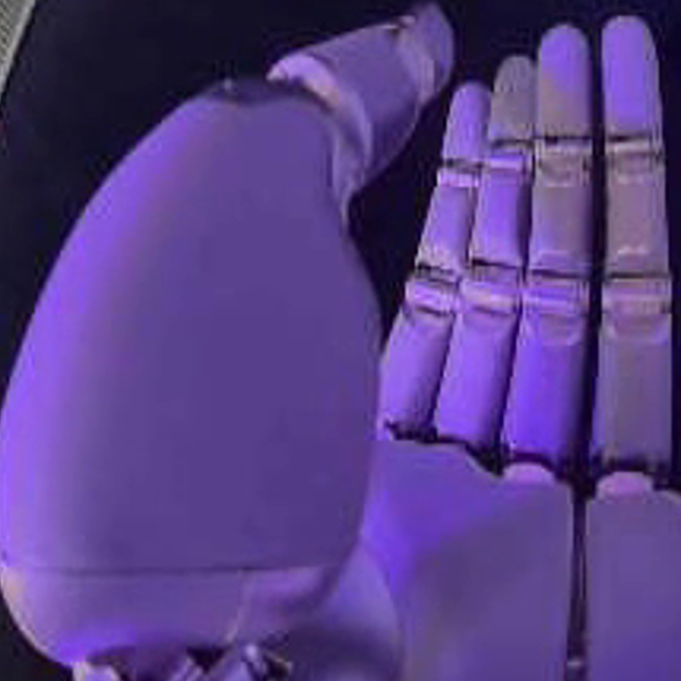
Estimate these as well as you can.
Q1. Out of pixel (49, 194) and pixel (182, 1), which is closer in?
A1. Pixel (182, 1).

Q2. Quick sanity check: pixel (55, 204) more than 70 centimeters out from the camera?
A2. Yep.

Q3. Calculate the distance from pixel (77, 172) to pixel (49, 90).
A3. 31.7 centimeters.

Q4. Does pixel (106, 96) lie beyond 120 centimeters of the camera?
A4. Nope.

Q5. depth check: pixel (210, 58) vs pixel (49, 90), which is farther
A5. Pixel (49, 90).

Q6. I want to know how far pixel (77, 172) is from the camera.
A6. 90.2 centimeters.

